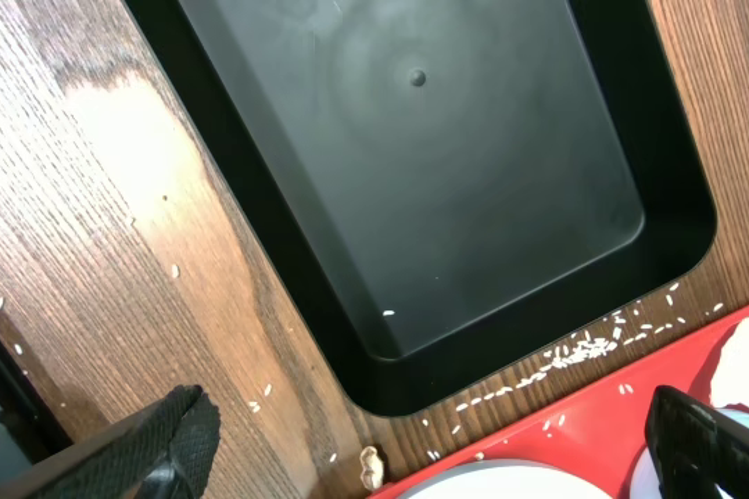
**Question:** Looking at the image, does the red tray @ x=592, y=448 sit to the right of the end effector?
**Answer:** Yes

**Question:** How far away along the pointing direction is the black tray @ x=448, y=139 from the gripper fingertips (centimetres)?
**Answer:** Approx. 15.2cm.

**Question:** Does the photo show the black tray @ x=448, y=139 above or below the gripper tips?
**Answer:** Above.

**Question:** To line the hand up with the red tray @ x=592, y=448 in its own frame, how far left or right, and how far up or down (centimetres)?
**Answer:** Right by 9.5cm, down by 14.7cm.

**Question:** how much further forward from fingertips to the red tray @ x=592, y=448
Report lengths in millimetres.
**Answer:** About 114mm.

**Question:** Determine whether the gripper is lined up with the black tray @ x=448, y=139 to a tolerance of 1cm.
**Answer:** No

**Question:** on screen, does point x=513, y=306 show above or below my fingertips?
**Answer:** Above.

